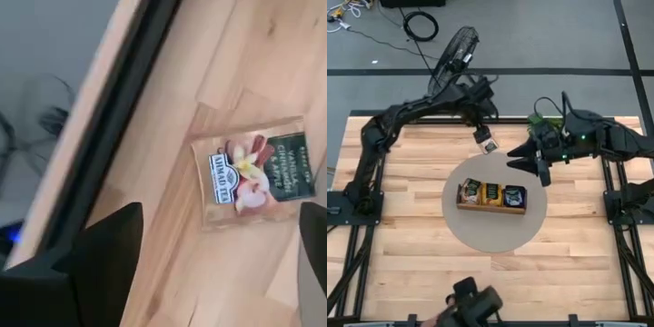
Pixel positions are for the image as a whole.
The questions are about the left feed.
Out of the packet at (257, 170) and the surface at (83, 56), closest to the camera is the packet at (257, 170).
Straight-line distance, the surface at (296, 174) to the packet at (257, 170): 25 millimeters.
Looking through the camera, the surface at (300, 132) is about 184 millimeters away.
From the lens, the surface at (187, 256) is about 198 millimeters away.
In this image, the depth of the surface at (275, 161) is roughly 185 millimeters.
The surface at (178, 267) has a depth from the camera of 199 millimeters.
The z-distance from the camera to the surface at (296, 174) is 183 millimeters.
